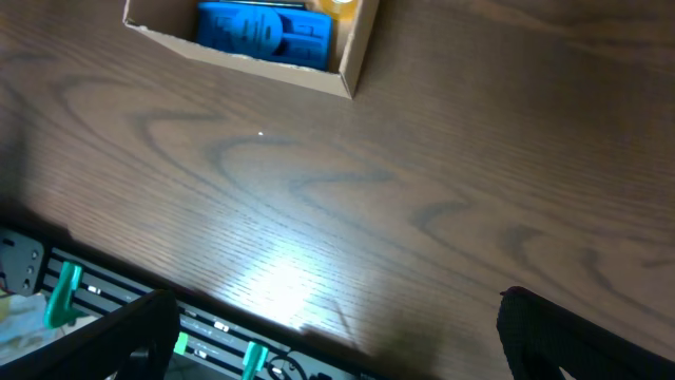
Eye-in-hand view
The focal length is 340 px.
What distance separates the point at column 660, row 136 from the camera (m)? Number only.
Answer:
0.327
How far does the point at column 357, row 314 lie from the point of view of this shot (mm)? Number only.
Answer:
374
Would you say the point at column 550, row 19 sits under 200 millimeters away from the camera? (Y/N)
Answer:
N
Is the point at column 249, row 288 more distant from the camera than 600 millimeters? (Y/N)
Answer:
N
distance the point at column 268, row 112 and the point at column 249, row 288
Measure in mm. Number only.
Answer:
198
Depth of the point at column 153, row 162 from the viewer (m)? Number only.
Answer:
0.390
